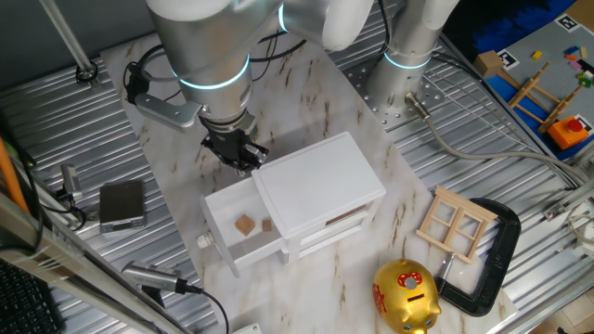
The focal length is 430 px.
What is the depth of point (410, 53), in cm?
103.5
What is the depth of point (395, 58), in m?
1.069
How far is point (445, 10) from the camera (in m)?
0.925
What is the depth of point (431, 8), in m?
0.895
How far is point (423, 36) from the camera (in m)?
0.985
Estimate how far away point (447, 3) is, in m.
0.900
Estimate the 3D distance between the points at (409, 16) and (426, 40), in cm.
7.7
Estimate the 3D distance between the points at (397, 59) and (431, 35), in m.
0.105
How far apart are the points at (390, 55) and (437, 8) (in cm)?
19.6
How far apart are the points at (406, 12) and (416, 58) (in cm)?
13.0
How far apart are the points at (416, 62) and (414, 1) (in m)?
0.182
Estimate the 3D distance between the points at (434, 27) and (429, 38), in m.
0.034
